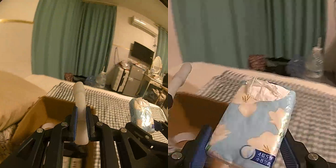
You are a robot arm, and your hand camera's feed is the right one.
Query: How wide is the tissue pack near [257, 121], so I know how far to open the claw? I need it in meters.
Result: ~0.046 m.
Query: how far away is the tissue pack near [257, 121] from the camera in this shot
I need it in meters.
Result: ~0.096 m.
